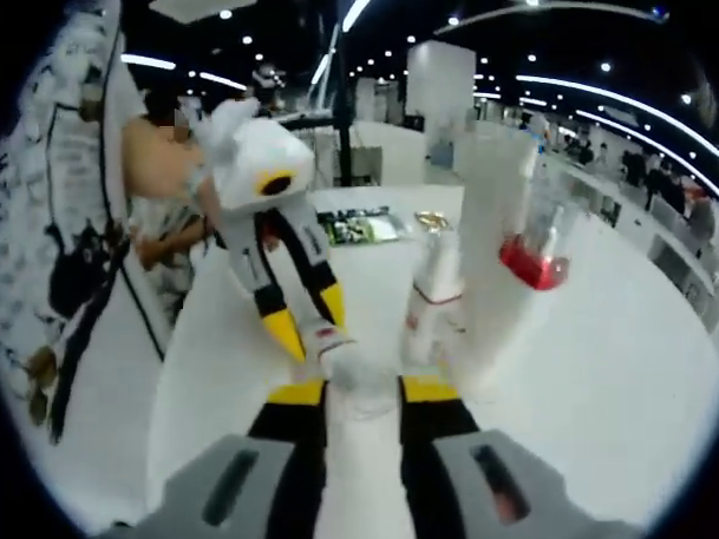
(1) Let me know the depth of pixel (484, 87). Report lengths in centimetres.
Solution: 353.8 cm
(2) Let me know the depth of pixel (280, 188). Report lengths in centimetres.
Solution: 16.2 cm
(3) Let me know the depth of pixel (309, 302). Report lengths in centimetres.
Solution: 26.6 cm
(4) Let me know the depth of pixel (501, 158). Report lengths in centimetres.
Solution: 11.6 cm
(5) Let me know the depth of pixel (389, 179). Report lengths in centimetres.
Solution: 201.3 cm
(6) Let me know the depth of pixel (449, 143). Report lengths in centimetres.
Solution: 353.7 cm
